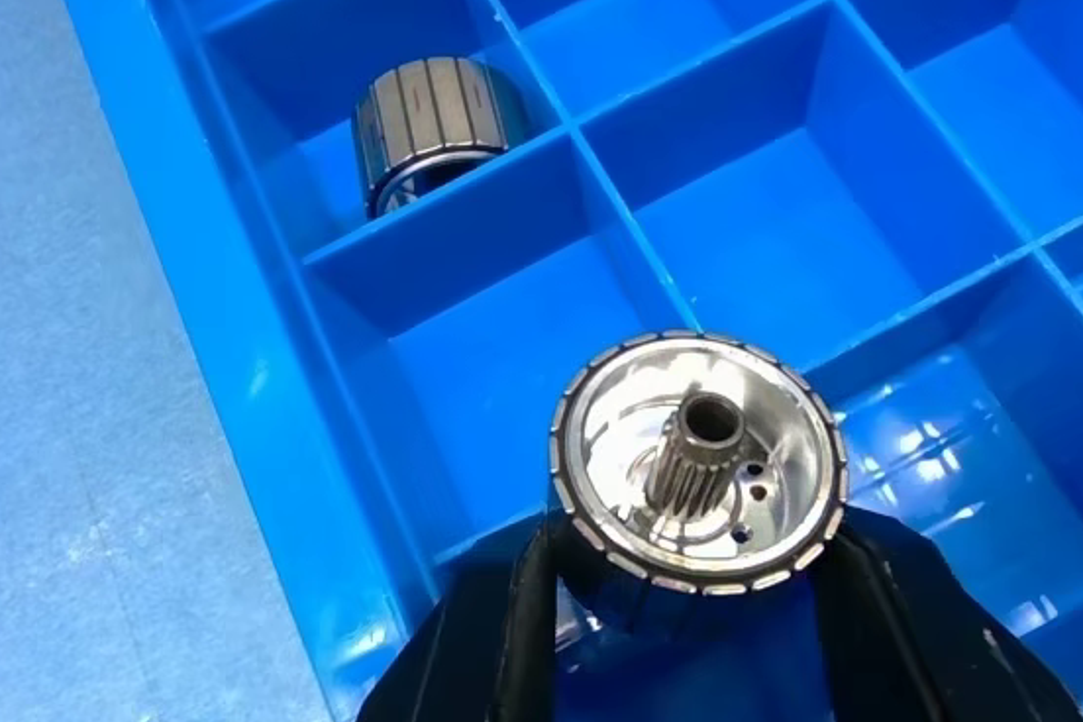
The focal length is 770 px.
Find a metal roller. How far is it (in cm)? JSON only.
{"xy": [434, 118], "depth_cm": 14.1}
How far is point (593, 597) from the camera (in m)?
0.10
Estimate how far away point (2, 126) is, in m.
0.21
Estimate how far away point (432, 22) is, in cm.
16.6
